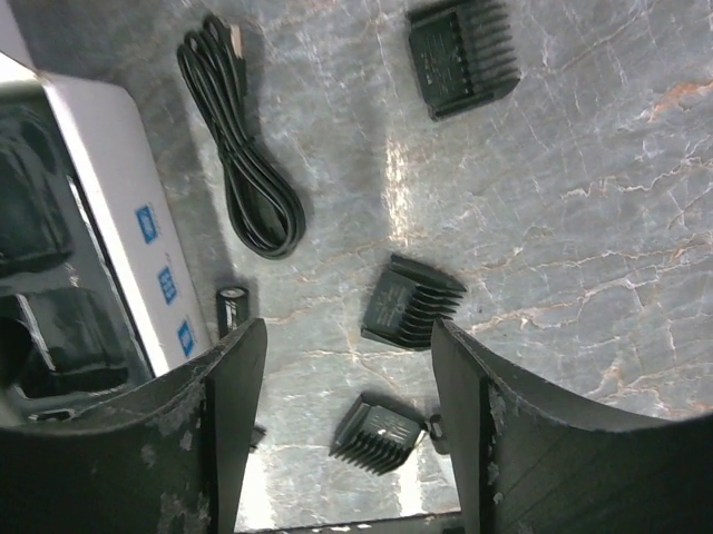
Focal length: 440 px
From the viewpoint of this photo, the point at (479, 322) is 258 mm away.
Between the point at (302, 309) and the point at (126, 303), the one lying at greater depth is the point at (302, 309).
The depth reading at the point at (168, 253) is 216 mm.
